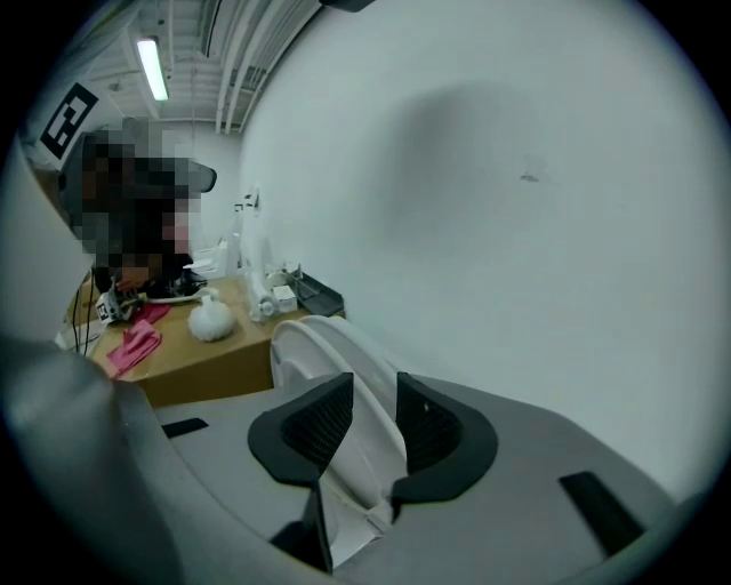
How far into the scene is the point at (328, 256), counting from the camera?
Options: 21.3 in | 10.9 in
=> 21.3 in
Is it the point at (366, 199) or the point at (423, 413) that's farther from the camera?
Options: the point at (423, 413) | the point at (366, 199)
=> the point at (366, 199)
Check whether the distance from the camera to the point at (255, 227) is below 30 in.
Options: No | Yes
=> No
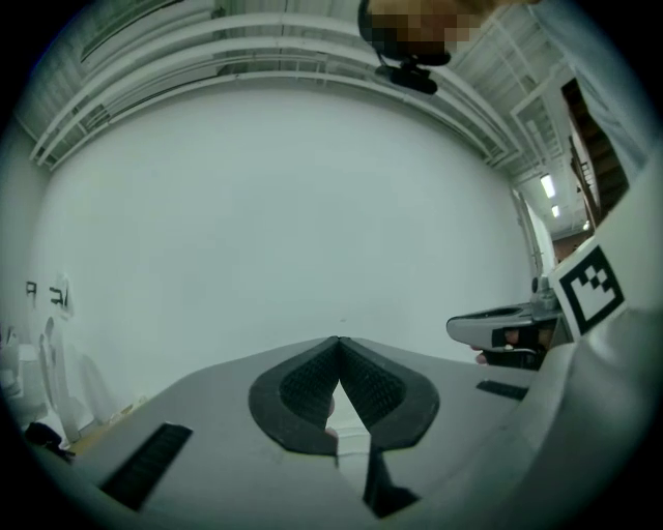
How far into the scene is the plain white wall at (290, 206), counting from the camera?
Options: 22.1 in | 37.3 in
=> 22.1 in
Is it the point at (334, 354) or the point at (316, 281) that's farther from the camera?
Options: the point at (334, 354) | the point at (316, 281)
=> the point at (316, 281)
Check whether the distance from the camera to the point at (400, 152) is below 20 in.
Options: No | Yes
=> No
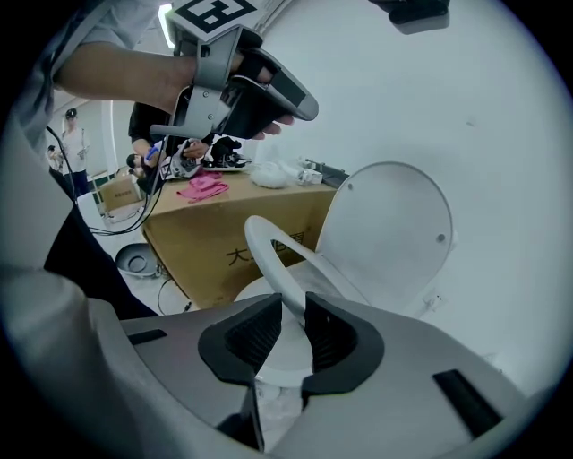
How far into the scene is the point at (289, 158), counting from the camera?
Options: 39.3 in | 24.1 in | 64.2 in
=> 39.3 in
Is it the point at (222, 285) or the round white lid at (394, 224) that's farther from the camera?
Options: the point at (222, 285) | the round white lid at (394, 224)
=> the point at (222, 285)
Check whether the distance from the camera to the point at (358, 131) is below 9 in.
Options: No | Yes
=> No
